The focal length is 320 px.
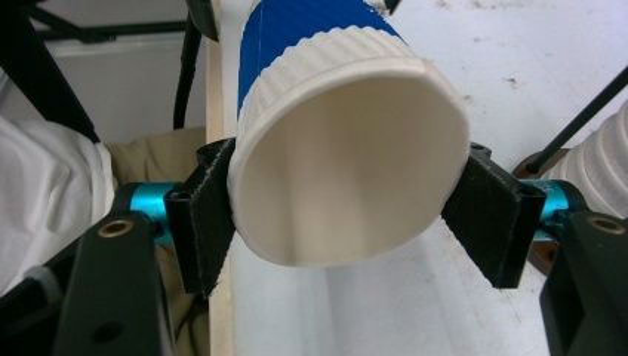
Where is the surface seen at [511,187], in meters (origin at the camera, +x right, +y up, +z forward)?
(0.047, -0.002, 0.076)

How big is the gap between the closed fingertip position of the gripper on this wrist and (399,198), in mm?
20

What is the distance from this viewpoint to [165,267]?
11.66 inches

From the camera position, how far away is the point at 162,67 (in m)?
1.306

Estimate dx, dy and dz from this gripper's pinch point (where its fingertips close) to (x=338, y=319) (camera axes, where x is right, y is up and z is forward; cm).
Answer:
(0.6, -7.5, 7.7)

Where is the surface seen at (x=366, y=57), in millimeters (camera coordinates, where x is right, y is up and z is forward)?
(12, 27, 71)

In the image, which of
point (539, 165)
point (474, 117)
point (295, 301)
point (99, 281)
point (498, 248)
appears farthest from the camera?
point (474, 117)

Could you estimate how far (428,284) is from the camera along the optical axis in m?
0.199

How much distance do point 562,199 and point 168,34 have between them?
5.394 ft

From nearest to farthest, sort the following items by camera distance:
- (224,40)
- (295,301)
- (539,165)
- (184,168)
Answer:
(295,301) → (539,165) → (224,40) → (184,168)

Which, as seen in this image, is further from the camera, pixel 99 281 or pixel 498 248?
pixel 498 248

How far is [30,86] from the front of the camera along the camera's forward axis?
14.89 inches

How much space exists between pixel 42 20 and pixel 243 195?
1645 millimetres

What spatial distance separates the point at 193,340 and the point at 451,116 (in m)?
0.276

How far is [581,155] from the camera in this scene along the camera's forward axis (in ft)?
0.585

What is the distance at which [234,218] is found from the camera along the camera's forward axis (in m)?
0.091

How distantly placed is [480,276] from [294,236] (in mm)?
153

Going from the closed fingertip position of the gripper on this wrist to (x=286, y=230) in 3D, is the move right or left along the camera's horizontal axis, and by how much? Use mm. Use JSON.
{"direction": "left", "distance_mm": 18}

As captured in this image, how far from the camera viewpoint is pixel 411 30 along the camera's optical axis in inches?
12.92

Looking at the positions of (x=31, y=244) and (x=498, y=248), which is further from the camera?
(x=31, y=244)

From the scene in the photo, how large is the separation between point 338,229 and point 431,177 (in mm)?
35

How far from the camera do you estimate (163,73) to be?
4.223 feet

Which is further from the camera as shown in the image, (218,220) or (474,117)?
(474,117)

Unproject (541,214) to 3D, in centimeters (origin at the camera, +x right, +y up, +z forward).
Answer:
(5.4, -0.9, 7.5)

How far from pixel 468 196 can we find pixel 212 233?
0.072 m

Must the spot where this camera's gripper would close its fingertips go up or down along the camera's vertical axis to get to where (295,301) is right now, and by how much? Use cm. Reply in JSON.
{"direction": "down", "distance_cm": 6.7}

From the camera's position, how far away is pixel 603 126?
169 millimetres
